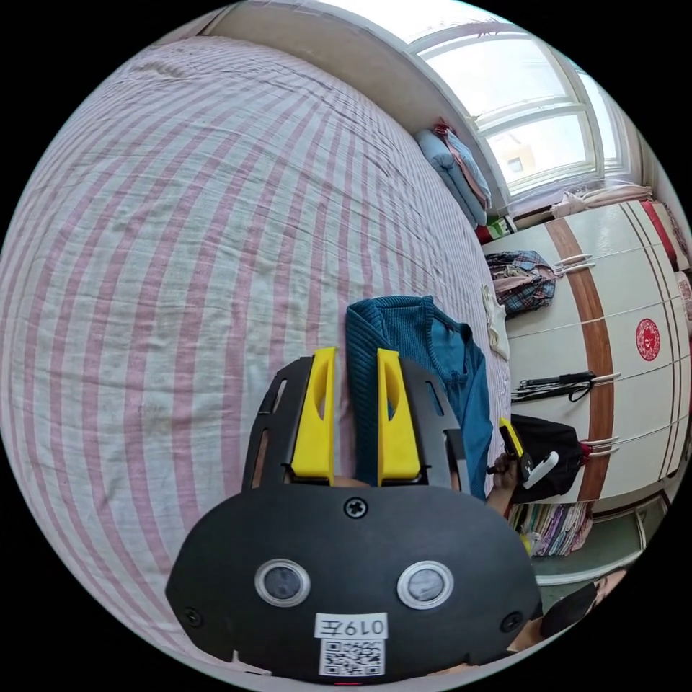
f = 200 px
<question>Depth of the spot at [491, 335] from the viewer? In cm, please. Return JSON.</question>
<answer>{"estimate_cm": 89.6}</answer>
<question>Which of the spot at [313, 228] and the spot at [492, 374] is at the greater distance from the camera? Return JSON.</question>
<answer>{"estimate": "spot at [492, 374]"}</answer>
<question>i need the depth for the spot at [250, 261]
In cm, please. Return JSON.</question>
<answer>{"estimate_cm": 19.8}</answer>
<question>Can you tell how far the spot at [295, 235] is from the camera? In cm, please. Return JSON.</question>
<answer>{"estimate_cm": 24.3}</answer>
<question>Estimate how far from the lens the spot at [489, 326] is. In cm, please. Return JSON.</question>
<answer>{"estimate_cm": 89.9}</answer>
